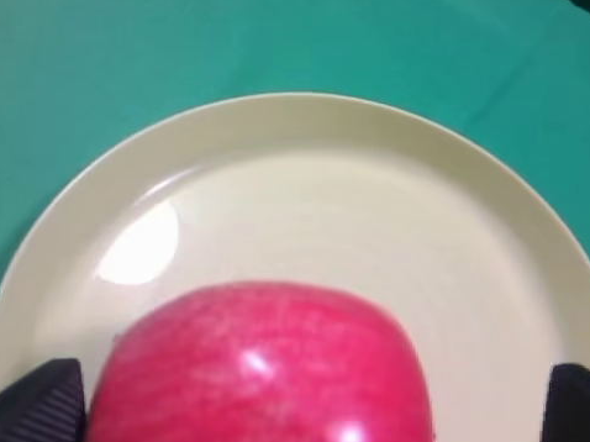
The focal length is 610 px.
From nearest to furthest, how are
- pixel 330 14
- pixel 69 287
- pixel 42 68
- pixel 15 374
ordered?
1. pixel 15 374
2. pixel 69 287
3. pixel 42 68
4. pixel 330 14

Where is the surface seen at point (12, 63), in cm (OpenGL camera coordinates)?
(-11.0, 6.1, -24.4)

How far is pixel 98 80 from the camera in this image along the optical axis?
24.3cm

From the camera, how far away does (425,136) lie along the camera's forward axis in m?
0.223

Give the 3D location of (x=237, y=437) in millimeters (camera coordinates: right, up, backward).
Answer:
(-8, -32, -90)

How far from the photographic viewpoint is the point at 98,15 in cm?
26.2

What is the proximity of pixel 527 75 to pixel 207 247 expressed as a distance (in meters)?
0.163

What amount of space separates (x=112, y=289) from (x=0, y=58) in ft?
0.376

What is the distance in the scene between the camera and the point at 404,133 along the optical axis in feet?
0.736

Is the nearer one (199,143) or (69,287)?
(69,287)

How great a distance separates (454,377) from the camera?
188 mm

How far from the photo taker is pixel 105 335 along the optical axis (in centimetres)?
18.6

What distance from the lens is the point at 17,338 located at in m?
0.173

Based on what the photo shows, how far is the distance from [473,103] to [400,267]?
0.298ft

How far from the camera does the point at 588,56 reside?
0.278 metres

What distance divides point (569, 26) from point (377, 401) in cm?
25.3

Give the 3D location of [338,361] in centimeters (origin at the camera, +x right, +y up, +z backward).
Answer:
(0.7, -2.3, -9.9)

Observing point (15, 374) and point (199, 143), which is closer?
point (15, 374)

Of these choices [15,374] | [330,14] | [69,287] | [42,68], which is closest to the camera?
[15,374]

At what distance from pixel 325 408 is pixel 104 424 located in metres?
0.037

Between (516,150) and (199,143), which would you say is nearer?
(199,143)

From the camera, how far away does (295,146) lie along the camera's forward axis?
22.7cm

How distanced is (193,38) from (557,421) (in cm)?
20.9
